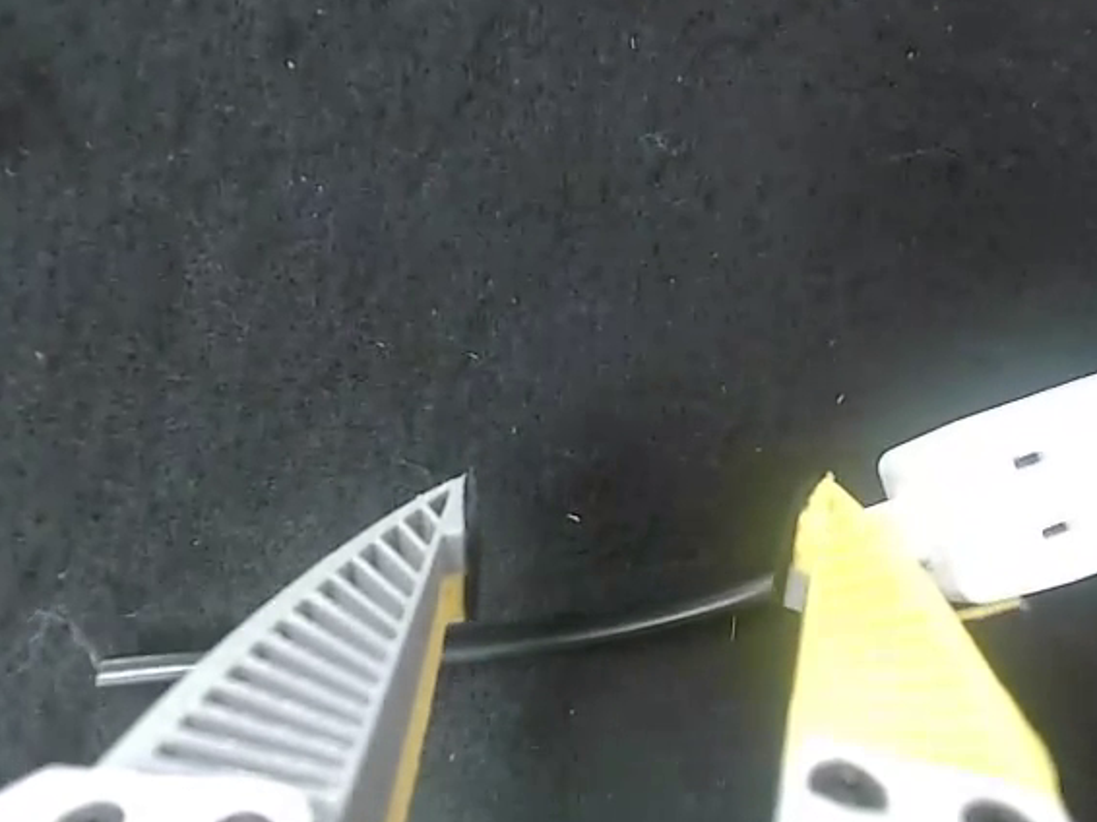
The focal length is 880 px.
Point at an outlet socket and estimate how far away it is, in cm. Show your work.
Pixel: (1043, 489)
Endpoints: (1025, 399), (1085, 577)
Size in pixels = sqrt((1085 - 1025)^2 + (577 - 399)^2) = 188 px
Physical size ≈ 2.9 cm
Distance = focal length * physical size / size in pixels = 880 * 2.9 / 188 = 13.6 cm
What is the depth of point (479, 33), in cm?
15.9
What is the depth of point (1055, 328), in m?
0.160
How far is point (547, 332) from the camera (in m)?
0.154
